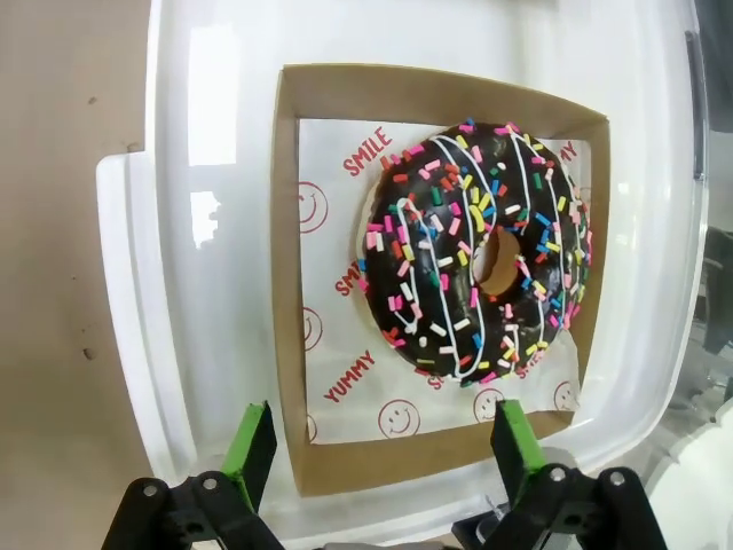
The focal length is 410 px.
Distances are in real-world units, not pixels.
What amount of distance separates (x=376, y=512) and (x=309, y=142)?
0.160 m

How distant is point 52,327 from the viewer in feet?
0.422

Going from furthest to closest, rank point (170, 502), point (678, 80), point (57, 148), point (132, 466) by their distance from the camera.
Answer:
point (678, 80), point (132, 466), point (57, 148), point (170, 502)

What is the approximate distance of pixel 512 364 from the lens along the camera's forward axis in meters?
0.139

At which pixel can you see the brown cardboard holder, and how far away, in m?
(288, 298), 0.138 m

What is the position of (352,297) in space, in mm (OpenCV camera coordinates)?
(-6, 5, 153)

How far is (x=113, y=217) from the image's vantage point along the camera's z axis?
0.346 feet

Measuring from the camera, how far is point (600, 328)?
0.680 ft

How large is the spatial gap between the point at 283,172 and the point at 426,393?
0.107 m

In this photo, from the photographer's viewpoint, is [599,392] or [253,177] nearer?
[253,177]

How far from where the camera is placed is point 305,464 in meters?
0.148

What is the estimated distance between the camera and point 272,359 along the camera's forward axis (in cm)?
15.4

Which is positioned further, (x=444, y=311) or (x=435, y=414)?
(x=435, y=414)

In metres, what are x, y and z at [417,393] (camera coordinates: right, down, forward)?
(0.021, 0.047, 0.170)

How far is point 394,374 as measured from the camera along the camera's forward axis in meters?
0.166

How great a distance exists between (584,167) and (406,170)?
84 mm

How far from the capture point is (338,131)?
13.5cm

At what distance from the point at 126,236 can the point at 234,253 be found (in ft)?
0.130
